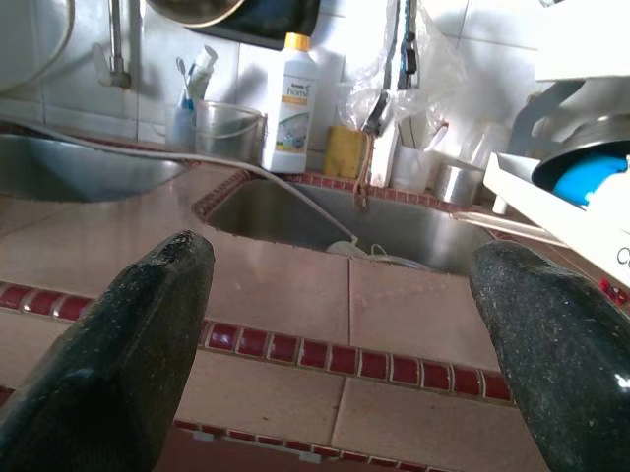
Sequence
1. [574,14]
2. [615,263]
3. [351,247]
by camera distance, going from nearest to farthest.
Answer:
1. [615,263]
2. [574,14]
3. [351,247]

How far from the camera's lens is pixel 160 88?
758 millimetres

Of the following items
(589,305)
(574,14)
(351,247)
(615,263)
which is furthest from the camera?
(351,247)

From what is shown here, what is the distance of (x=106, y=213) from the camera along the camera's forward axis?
40.5 centimetres

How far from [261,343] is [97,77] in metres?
0.652

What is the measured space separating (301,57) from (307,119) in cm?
9.9

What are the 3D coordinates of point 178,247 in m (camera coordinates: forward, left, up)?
(0.085, 0.029, -0.004)

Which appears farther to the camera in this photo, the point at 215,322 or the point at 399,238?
the point at 399,238

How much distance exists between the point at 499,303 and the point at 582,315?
24 millimetres

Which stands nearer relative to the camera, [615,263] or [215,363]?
[215,363]

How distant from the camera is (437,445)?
0.261m

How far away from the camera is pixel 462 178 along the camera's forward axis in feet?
2.282

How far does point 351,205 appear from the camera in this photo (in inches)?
28.18

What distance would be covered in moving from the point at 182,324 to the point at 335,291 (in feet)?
0.837

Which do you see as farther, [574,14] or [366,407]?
[574,14]

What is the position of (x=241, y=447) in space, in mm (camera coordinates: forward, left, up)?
(316, 59, -174)

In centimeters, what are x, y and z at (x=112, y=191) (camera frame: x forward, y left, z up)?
(73.8, 37.8, 7.3)

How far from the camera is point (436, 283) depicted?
37.3cm

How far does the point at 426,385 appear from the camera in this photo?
0.245 m

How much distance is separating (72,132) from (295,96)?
0.440m

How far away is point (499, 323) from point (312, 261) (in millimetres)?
291

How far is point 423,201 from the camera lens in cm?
71.7

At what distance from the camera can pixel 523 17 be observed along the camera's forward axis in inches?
26.85
